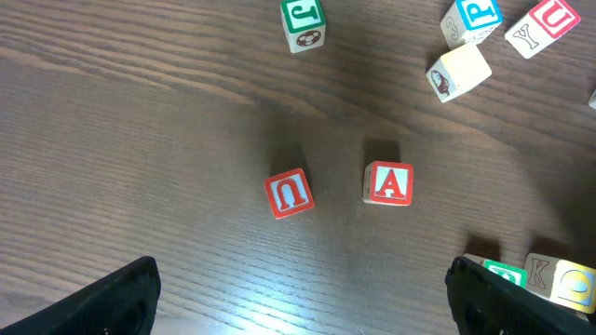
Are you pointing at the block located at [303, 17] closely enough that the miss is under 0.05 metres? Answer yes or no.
no
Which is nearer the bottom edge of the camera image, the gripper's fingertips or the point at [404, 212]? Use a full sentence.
The gripper's fingertips are nearer the bottom of the camera image than the point at [404, 212].
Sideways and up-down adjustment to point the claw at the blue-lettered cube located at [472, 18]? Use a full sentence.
Lining the jaws up with the blue-lettered cube located at [472, 18] requires a translation of 0.134 metres to the right and 0.074 metres up.
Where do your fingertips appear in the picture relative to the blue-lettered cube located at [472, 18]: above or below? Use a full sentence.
In the picture, the fingertips are below the blue-lettered cube located at [472, 18].
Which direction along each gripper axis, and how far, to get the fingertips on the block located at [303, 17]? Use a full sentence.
The fingertips will meet the block located at [303, 17] after a gripper-frame move of 0.003 metres to the right, 0.074 metres up and 0.193 metres forward.
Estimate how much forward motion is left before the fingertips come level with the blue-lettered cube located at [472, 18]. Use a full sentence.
Depth-wise, along the approach, the blue-lettered cube located at [472, 18] lies in front of the fingers by 0.190 metres.
